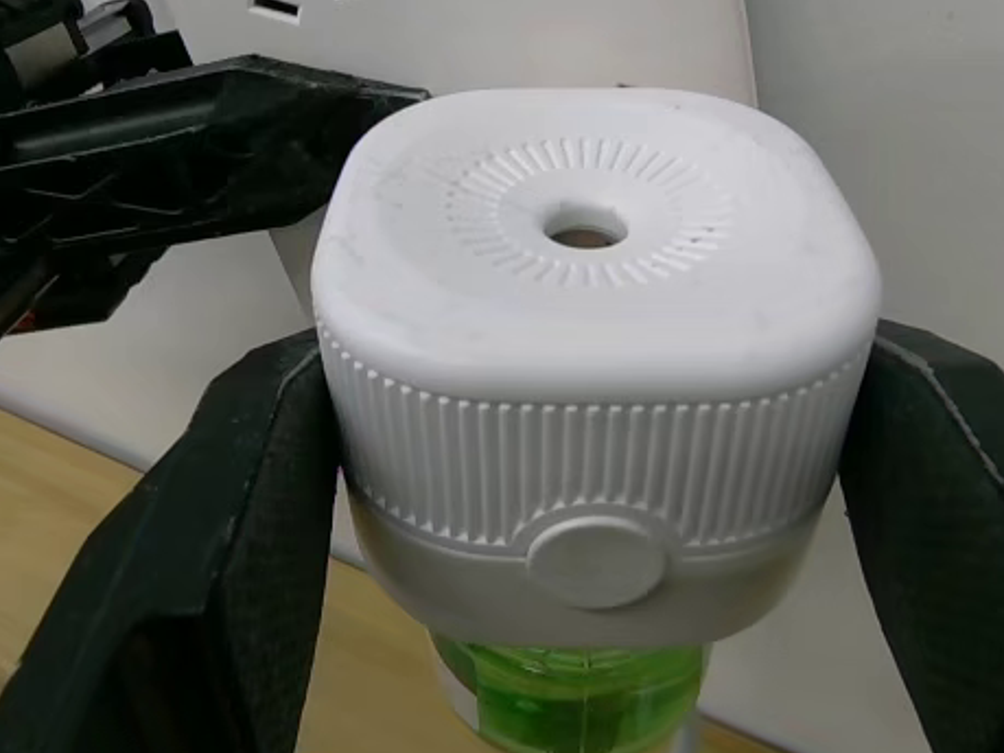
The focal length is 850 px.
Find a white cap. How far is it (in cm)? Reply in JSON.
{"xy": [591, 436], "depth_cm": 7.4}
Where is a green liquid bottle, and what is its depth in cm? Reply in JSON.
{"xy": [563, 710], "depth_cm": 10.7}
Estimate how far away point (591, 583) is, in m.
0.081
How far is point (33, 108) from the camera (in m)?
0.150
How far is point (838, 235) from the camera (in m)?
0.086
